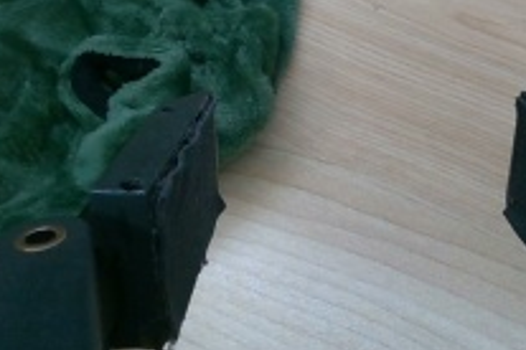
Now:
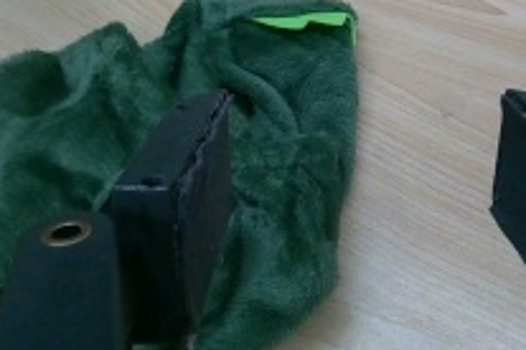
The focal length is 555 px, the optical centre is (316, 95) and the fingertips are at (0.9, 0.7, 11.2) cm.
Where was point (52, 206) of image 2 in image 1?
[22, 72]
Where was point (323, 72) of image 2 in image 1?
out of view
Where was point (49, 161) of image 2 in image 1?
[20, 36]
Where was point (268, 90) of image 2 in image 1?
out of view
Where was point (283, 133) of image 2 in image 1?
[229, 9]
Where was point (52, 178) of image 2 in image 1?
[22, 51]
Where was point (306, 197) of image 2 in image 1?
[246, 46]
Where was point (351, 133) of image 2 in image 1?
[292, 16]
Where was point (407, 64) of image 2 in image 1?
out of view
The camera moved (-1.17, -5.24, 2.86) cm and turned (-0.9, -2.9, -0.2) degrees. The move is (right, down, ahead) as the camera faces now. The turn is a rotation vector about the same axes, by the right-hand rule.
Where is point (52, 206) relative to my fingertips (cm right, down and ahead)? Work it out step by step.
In image 1: (22, 72)
Lens distortion: small
Without the rotation = (22, 72) rotated by (0.9, 2.9, 0.2) degrees = (57, 63)
Parallax in y = 63 − 206 = -143 px
Pixels from centre = 63 − 95 = -32 px
Depth = (focal length × move down − pixels from centre × move ahead) / parallax = (555 × (-5.24) − (-32) × 2.86) / (-143) = (-2908.2 − (-91.52)) / (-143) = -2816.68 / (-143) = 19.7 cm
Right of the camera = (x − centre x) × depth / focal length = (52 − 316) × 19.7 / 555 = -9.4 cm
Down from the camera = (y − centre y) × depth / focal length = (206 − 95) × 19.7 / 555 = 3.9 cm
Offset = (right, down, depth) − fingertips = (-9.4, 3.9, 19.7) − (0.9, 0.7, 11.2) = (-10.3, 3.2, 8.5) cm
Would closing now pinch that exact spot? no
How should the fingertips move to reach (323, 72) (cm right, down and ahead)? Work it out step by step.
In image 1: out of view, so can't triangulate
Estimated depth ≈ 22.2 cm
Right of the camera = (x − centre x) × depth / focal length = (323 − 316) × 22.2 / 555 = 0.3 cm
Down from the camera = (y − centre y) × depth / focal length = (72 − 95) × 22.2 / 555 = -0.9 cm
Offset = (right, down, depth) − fingertips = (0.3, -0.9, 22.2) − (0.9, 0.7, 11.2) = (-0.6, -1.6, 11.0) cm
Would closing now pinch that exact spot? no
